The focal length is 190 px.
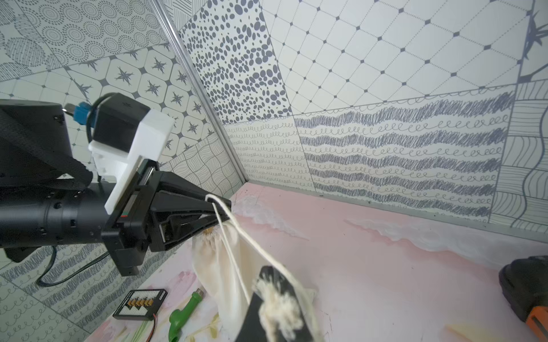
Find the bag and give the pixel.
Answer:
(213, 266)

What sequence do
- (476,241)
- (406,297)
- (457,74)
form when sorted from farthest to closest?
(476,241) > (406,297) > (457,74)

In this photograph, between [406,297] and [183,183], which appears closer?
[183,183]

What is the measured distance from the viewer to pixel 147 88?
64.8cm

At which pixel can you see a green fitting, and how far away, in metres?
(184, 313), 0.457 metres

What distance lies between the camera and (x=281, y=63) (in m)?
0.500

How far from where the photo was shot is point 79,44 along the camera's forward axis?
0.524m

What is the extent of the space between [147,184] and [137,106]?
0.087m

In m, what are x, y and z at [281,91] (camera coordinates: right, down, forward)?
(0.029, -0.201, 0.548)

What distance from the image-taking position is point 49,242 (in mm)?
173

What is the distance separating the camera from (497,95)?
0.986 ft

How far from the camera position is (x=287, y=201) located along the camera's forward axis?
2.254 feet

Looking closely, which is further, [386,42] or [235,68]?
[235,68]

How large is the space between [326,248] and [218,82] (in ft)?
2.025

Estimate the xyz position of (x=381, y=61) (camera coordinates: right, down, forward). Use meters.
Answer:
(0.211, -0.189, 0.368)

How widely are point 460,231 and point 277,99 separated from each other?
20.49 inches

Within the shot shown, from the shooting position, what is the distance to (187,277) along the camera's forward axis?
57.2 centimetres

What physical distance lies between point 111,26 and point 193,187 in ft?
2.193

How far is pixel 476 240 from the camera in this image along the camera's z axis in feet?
1.233
